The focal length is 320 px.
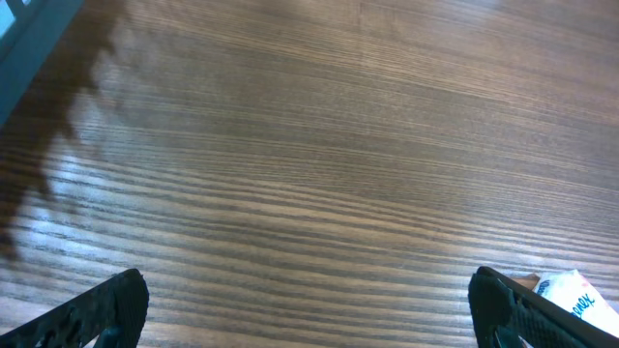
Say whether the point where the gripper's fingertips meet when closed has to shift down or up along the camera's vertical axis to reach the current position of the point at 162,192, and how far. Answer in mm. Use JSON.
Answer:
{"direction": "up", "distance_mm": 23}

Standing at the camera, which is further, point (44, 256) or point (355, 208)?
point (355, 208)

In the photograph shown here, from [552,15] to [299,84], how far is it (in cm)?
38.0

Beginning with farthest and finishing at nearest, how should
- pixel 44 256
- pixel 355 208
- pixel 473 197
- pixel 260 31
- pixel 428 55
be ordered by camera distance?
pixel 428 55
pixel 260 31
pixel 473 197
pixel 355 208
pixel 44 256

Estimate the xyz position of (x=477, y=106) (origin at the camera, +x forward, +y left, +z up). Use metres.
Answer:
(0.289, -0.154, 0.063)

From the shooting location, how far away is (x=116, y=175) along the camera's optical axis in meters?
0.19

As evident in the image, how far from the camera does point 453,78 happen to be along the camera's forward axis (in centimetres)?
30.0

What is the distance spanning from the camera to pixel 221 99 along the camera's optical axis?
0.753 feet

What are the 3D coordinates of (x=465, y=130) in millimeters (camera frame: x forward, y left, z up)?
(271, -135, 38)

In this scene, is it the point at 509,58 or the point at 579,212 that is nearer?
the point at 579,212

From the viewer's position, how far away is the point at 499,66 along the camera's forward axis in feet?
1.07

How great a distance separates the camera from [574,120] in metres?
0.31

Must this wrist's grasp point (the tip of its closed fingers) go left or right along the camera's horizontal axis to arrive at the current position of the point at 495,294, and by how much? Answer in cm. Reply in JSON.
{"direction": "right", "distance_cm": 5.0}

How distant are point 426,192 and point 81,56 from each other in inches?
10.47

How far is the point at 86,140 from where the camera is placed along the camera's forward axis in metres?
0.19

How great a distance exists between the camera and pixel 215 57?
246 mm

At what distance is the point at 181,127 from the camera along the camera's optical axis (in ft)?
0.69

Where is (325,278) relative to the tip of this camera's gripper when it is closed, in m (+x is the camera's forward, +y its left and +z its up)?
(0.093, -0.010, -0.029)

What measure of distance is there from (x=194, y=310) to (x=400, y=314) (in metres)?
0.12

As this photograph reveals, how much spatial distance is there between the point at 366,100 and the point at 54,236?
22.7 cm

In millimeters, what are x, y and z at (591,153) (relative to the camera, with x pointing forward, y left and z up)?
(295, -267, 21)

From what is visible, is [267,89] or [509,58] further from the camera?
[509,58]

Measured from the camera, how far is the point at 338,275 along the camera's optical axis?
7.52 inches

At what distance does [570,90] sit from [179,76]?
15.39 inches

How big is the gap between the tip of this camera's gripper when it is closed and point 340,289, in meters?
0.10

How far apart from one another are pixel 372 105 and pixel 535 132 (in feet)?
0.53

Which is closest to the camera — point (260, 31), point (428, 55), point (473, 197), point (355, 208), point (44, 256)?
point (44, 256)
